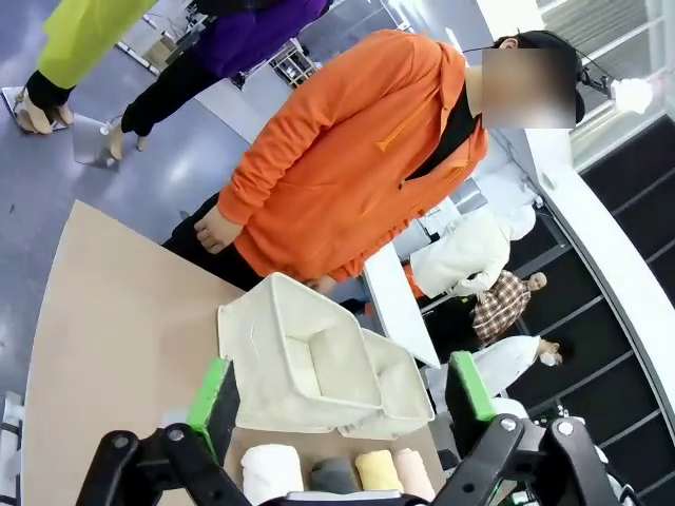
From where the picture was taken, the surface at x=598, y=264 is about 371.3 cm away.
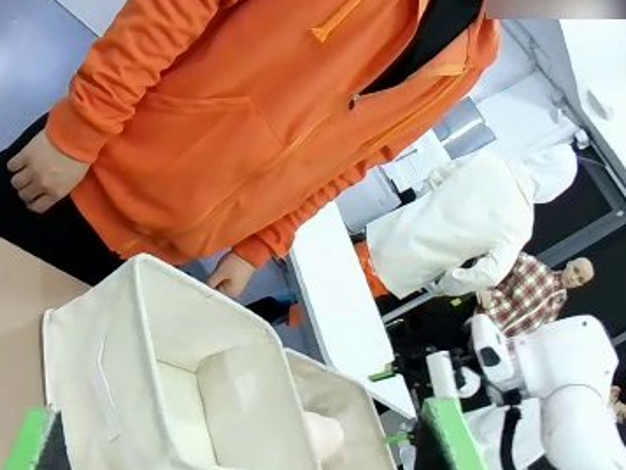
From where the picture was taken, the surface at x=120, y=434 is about 50.8 cm away.
